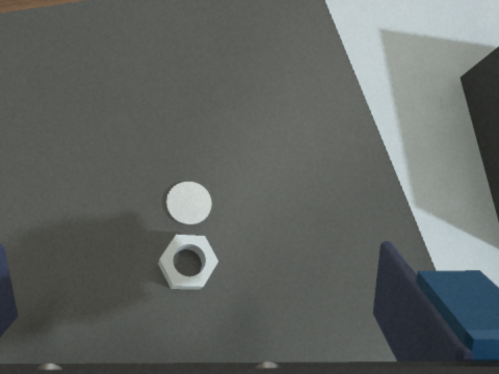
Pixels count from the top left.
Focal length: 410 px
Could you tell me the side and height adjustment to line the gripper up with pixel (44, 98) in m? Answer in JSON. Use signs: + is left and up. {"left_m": 0.070, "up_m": 0.041}
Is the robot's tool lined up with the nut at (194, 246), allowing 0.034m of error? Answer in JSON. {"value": true}
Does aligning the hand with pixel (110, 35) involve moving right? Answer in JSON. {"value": false}
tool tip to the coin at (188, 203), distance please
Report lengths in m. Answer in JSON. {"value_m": 0.062}
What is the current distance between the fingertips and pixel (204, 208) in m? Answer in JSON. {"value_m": 0.062}
